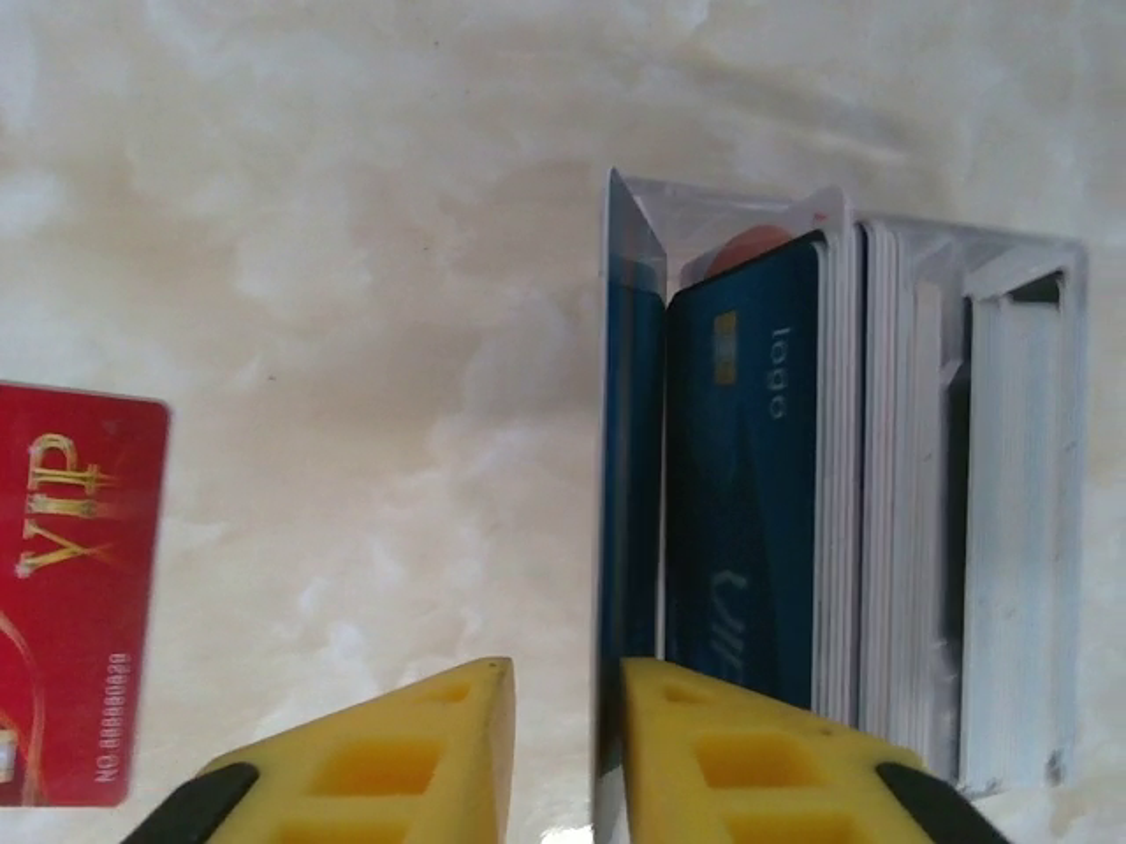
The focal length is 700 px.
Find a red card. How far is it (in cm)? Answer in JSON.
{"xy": [80, 589], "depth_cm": 14.1}
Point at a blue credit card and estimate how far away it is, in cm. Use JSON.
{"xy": [743, 484], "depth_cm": 9.7}
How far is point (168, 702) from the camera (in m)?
0.146
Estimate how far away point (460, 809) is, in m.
0.057
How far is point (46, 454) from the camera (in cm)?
14.0
